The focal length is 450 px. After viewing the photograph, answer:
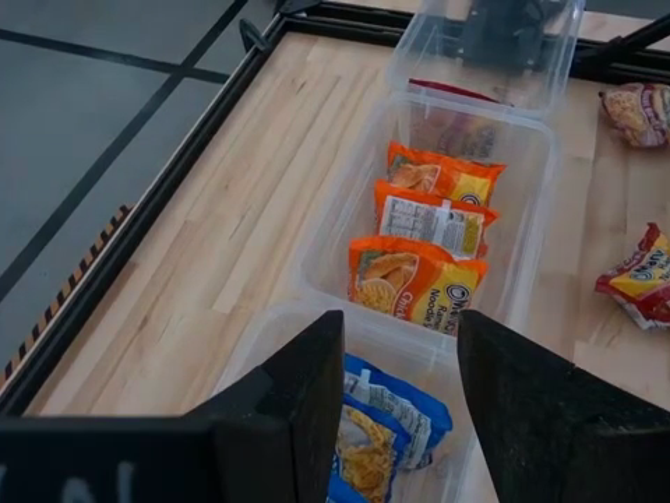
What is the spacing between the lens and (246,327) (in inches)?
20.29

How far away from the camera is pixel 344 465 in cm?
35.3

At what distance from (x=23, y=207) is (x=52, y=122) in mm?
483

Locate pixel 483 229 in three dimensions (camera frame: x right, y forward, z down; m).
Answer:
(0.146, 0.433, -0.021)

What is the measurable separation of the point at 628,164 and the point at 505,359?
2.108 feet

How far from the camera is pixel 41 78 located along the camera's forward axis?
2.29 metres

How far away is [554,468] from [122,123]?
2306 mm

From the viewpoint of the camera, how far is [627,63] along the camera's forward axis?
664mm

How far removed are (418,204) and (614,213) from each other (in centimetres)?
29.2

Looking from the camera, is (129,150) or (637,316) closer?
(637,316)

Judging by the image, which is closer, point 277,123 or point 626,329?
point 626,329

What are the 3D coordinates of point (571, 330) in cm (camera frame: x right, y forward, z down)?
(25.8, 47.3, 8.6)

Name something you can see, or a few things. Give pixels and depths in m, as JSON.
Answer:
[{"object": "blue ramen packet", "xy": [377, 419], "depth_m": 0.352}]

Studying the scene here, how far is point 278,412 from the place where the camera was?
6.1 cm

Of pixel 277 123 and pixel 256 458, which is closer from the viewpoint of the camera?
pixel 256 458

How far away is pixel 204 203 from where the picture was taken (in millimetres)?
617

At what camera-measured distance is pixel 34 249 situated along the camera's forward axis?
5.721 ft

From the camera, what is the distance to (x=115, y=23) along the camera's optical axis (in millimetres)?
2498
